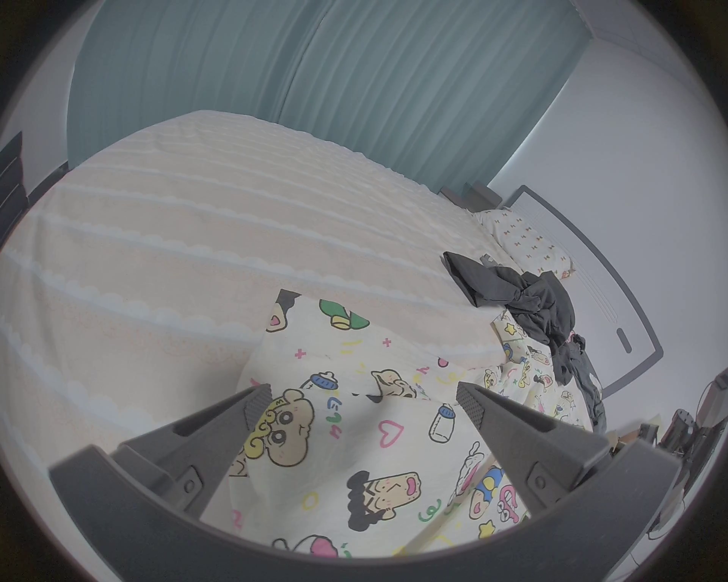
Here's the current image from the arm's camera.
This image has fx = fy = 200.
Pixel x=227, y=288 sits 150 millimeters from the camera.
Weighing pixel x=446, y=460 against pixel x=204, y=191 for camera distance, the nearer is pixel x=446, y=460.
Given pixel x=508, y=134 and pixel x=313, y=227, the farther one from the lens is pixel x=508, y=134.
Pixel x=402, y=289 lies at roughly 266 millimeters from the camera.
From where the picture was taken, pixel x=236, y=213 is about 210 millimeters away.
